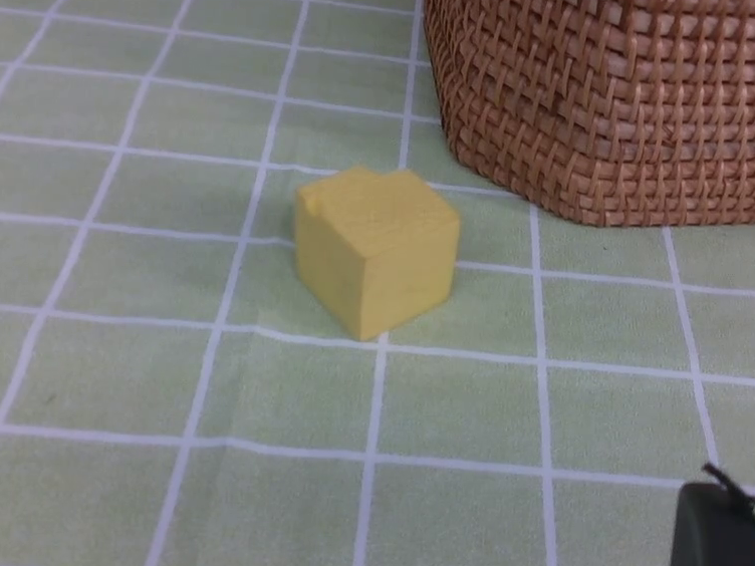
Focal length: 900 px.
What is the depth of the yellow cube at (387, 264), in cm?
26.8
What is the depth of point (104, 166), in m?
0.315
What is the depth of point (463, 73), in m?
0.318
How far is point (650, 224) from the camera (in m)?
0.332
